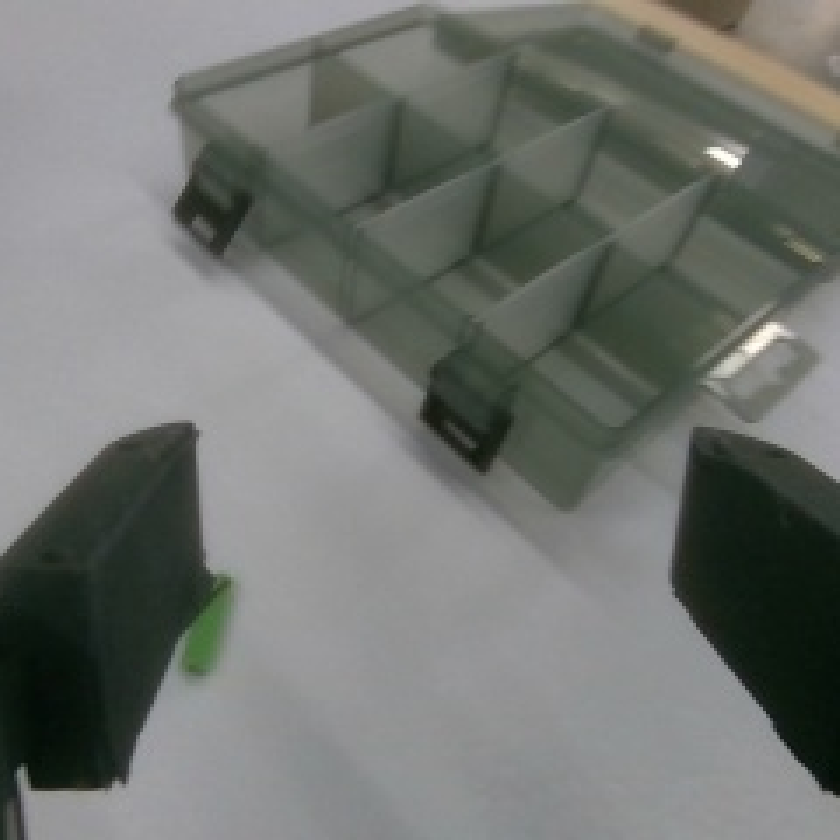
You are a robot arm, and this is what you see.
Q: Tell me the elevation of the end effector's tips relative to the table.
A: 9.2 cm
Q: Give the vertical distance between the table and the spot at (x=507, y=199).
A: 3.0 cm
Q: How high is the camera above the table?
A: 18.4 cm
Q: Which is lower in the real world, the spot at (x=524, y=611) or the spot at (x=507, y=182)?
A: The spot at (x=524, y=611)
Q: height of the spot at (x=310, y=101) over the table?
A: 1.8 cm
